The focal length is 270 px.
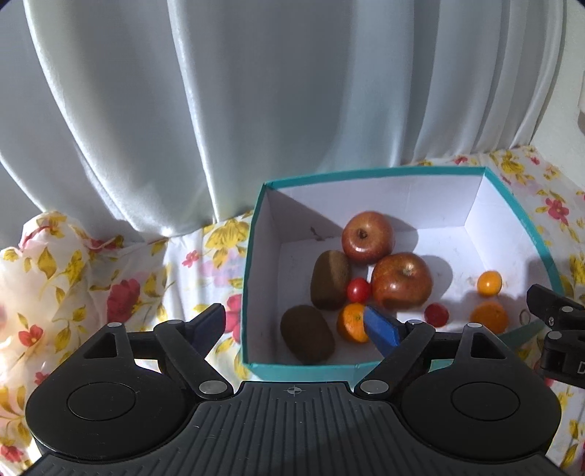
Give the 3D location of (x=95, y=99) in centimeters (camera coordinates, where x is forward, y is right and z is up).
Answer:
(21.7, -22.3, 16.1)

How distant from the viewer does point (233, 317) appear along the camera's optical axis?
1.043 feet

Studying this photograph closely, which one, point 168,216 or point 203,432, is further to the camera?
point 168,216

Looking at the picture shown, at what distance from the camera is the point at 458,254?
1.055 ft

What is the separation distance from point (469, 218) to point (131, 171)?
470mm

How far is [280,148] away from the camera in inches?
14.47

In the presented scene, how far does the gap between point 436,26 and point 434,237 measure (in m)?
0.308

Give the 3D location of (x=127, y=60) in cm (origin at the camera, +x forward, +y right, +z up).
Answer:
(21.0, -18.2, 19.9)

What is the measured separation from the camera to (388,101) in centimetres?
34.0

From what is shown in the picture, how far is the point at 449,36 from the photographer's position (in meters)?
0.259

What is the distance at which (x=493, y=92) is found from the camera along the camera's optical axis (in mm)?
333

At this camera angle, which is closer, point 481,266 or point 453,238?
point 481,266

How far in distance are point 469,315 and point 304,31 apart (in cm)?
38.5

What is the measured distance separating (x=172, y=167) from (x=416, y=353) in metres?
0.352

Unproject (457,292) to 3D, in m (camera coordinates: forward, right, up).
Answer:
(0.288, 0.202, -0.062)

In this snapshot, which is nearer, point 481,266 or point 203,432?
point 203,432

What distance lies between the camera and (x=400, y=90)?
32.5cm

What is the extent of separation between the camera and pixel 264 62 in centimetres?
26.4

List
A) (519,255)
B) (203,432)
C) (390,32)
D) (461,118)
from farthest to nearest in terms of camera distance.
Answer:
(461,118) > (390,32) > (519,255) > (203,432)

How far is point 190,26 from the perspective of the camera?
0.193 m

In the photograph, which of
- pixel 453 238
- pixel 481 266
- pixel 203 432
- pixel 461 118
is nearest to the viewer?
pixel 203 432

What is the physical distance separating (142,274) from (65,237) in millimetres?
142

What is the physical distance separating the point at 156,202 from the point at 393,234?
0.322 m
